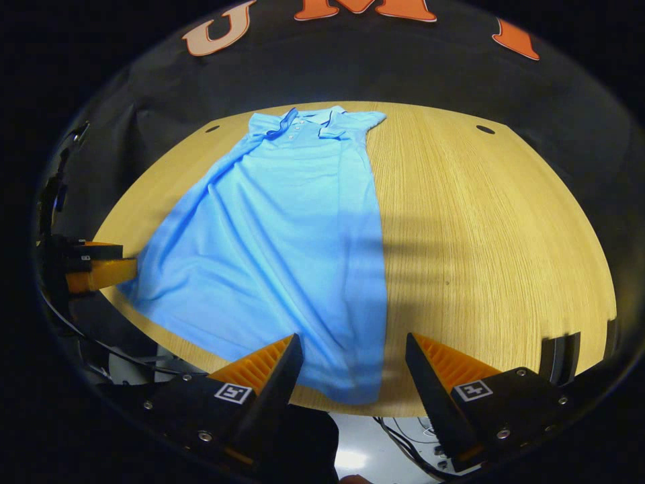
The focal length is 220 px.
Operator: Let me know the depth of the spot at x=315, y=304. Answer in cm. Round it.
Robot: roughly 17 cm
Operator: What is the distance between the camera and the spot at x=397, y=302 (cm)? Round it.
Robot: roughly 16 cm
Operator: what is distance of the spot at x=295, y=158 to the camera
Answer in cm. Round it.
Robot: roughly 31 cm
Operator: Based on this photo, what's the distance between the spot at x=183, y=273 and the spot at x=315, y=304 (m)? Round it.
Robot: roughly 0.15 m
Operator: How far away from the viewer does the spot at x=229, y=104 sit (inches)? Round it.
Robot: roughly 23 in
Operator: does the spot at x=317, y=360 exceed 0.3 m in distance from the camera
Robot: no
